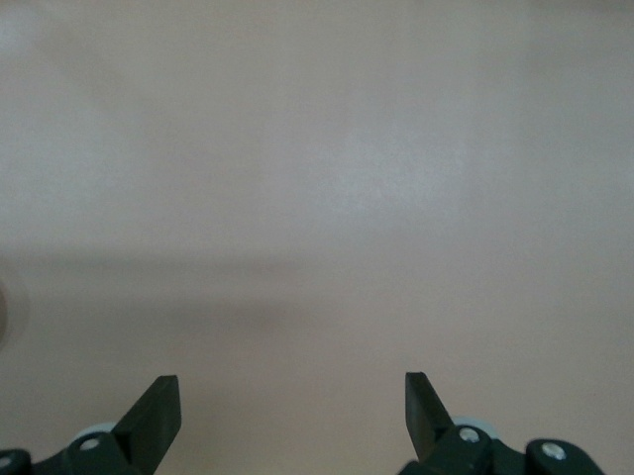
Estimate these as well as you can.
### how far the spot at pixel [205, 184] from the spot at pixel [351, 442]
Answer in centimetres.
Close to 50.5 centimeters.

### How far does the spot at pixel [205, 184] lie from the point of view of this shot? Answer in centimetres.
Its depth is about 62.7 centimeters.

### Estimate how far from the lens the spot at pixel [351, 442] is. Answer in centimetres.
That's 66.0 centimeters.

